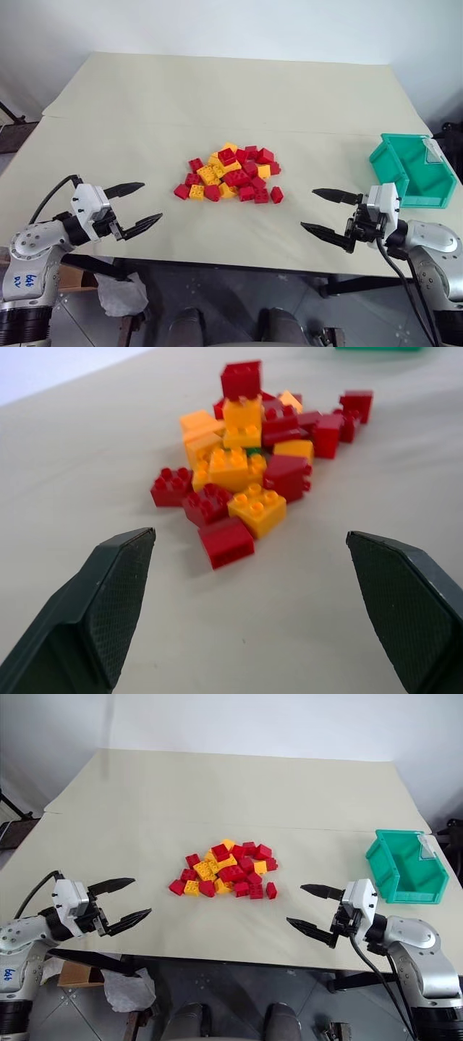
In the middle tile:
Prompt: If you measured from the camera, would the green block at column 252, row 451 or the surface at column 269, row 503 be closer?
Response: The surface at column 269, row 503 is closer to the camera.

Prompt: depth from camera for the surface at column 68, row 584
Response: That's 63 millimetres.

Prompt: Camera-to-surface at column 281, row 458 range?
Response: Depth: 222 millimetres.

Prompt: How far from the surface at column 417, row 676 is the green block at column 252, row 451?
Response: Around 197 millimetres, point to point.

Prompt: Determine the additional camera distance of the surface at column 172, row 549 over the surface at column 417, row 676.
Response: Approximately 143 millimetres.

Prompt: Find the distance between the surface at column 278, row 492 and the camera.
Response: Close to 213 millimetres.

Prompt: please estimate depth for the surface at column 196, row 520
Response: Estimated at 216 millimetres.

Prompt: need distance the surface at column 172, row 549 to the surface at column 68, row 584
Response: My estimate is 146 millimetres.

